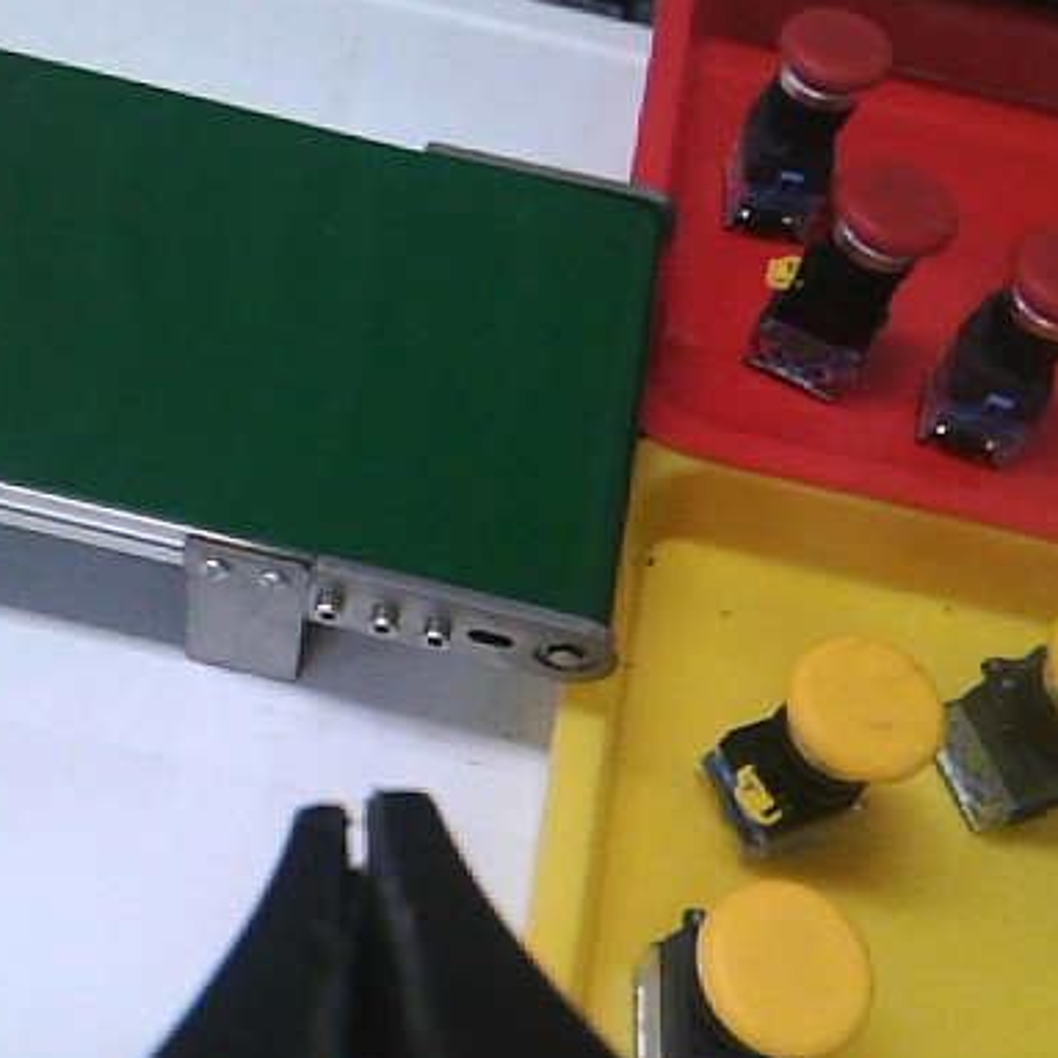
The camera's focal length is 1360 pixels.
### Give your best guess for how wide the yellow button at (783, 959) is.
approximately 36mm

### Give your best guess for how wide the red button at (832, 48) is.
approximately 35mm

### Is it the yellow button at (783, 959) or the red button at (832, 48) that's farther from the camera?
the red button

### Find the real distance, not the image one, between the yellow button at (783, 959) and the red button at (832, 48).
approximately 303mm

